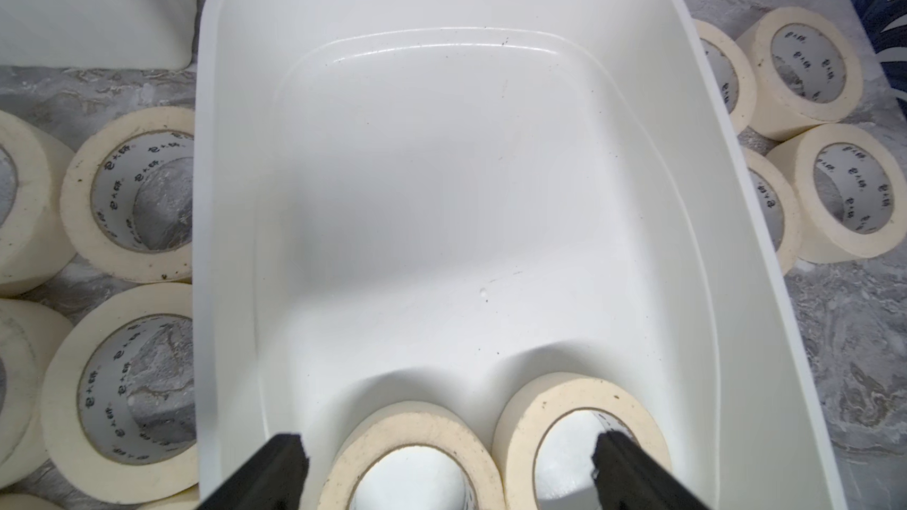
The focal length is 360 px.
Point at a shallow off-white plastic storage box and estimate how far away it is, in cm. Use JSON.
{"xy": [476, 210], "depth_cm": 29.5}
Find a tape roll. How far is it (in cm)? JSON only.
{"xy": [126, 192], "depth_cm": 25.3}
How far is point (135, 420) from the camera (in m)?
0.236
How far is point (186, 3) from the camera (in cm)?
27.3
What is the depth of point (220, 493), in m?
0.076
